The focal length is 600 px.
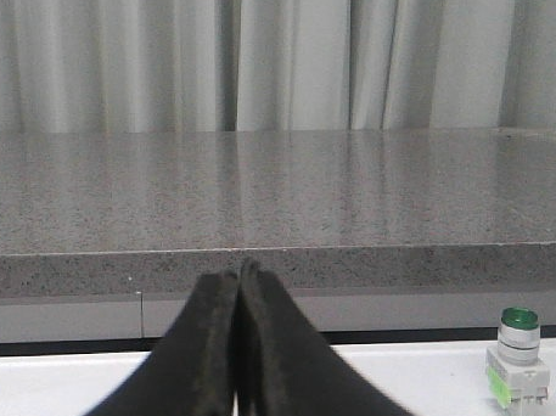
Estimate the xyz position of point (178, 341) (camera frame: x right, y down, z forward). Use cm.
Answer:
(-1.5, 2.0, 9.2)

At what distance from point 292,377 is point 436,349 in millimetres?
507

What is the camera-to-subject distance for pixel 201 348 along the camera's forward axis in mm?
89

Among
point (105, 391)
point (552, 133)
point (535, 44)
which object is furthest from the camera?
point (535, 44)

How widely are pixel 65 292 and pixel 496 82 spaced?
3.097 feet

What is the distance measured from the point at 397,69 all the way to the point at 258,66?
0.261 metres

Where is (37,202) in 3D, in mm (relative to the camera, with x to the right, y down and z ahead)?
(-271, -6, 657)

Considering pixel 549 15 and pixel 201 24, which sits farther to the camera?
pixel 549 15

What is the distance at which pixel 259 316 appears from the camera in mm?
100

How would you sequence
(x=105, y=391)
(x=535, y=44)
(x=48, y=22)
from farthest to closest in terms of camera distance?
(x=535, y=44), (x=48, y=22), (x=105, y=391)

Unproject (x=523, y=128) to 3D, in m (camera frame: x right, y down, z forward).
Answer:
(0.467, -0.153, 1.176)

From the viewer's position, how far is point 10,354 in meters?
0.531

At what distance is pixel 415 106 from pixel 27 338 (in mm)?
876

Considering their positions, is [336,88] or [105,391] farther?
[336,88]

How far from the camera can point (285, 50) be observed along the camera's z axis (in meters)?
1.117

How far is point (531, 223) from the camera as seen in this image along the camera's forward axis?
59.6cm

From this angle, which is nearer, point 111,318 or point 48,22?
point 111,318

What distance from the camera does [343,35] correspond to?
42.88 inches

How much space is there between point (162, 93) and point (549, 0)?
76.0cm

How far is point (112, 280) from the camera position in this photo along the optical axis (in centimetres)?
51.5

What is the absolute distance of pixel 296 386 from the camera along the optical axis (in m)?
0.077

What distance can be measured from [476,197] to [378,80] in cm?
50.5

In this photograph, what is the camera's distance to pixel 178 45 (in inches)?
42.86
